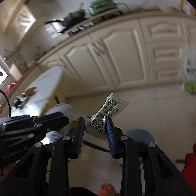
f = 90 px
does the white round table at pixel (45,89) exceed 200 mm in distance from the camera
yes

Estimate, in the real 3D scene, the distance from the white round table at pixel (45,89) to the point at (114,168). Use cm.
68.8 cm

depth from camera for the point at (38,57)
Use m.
1.196 m

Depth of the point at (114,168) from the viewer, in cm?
54.9 cm

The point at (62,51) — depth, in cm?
73.4 cm

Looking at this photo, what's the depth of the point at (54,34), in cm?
103.2 cm

